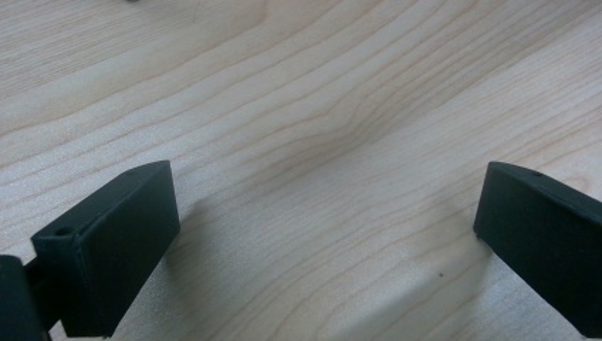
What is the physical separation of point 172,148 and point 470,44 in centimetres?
15.9

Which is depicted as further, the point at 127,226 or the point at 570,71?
the point at 570,71

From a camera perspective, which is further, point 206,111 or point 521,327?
point 206,111

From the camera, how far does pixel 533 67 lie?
0.157 meters

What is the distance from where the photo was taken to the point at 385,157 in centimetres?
14.0

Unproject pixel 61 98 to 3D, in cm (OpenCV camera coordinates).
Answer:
(-11.6, -3.5, 14.8)

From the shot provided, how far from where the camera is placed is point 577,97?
0.151m

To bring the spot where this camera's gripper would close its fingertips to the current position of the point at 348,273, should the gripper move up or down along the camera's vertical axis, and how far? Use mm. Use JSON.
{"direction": "down", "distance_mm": 33}

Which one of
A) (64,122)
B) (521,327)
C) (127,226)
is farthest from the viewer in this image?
(64,122)

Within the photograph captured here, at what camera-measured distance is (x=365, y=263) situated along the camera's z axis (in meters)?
0.124

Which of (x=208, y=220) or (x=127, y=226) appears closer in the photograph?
(x=127, y=226)

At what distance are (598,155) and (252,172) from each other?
0.521 ft

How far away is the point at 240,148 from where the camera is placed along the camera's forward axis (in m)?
0.140

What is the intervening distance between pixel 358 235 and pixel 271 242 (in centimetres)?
3.6

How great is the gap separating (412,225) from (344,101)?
0.065m

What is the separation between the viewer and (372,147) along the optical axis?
0.141 m

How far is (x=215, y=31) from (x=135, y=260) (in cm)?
13.0

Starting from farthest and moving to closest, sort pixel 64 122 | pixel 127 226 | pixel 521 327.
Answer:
pixel 64 122
pixel 521 327
pixel 127 226

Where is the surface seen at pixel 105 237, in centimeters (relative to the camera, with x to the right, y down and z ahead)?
(-4.1, 1.4, 6.4)

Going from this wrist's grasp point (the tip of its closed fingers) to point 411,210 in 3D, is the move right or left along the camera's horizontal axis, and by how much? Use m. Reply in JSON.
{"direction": "right", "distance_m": 0.037}

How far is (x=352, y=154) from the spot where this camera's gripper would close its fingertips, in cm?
3.3

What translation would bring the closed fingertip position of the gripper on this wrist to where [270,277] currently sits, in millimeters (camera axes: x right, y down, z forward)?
(-22, 35, 8)

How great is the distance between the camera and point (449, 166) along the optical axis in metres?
0.139

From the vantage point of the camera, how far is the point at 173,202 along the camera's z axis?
0.094 meters

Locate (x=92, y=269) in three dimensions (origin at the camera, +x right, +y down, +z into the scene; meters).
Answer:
(-0.041, 0.019, 0.061)

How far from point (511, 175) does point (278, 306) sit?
0.090 metres

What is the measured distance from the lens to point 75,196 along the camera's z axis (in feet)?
0.431
